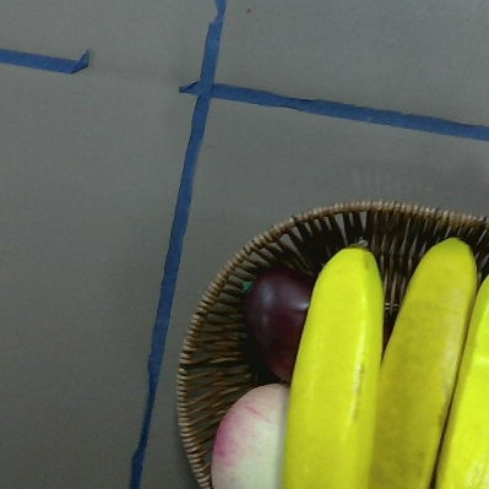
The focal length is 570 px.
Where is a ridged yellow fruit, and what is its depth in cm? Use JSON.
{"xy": [329, 445], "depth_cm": 26.3}
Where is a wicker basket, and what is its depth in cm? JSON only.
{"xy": [400, 231], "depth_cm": 34.2}
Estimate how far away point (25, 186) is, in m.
0.40
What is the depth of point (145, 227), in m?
0.39
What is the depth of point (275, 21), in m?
0.38
